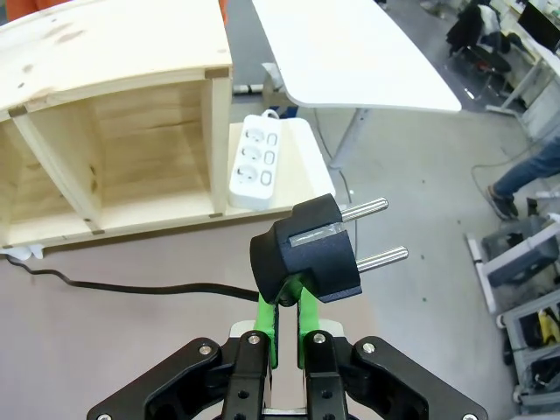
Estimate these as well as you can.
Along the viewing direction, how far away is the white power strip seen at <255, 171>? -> 50.2 cm.
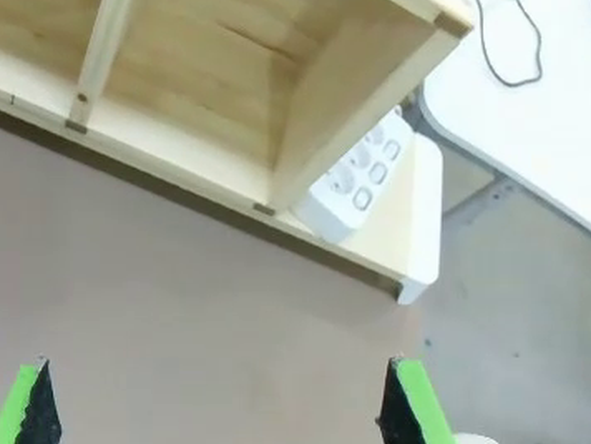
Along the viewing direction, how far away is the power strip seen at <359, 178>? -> 59.8 cm.
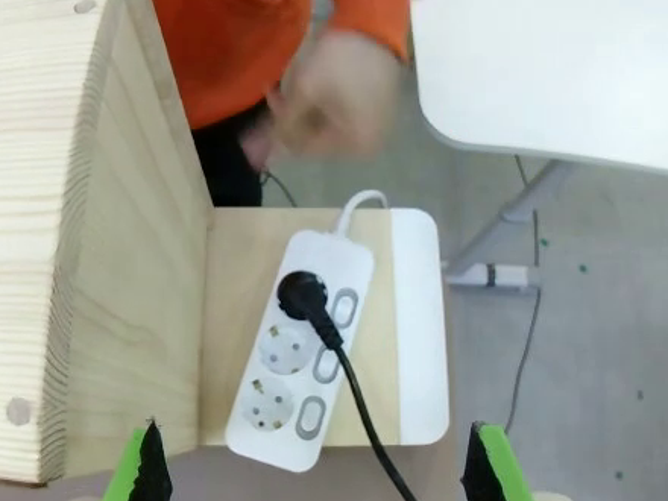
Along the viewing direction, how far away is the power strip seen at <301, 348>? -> 38.1 cm.
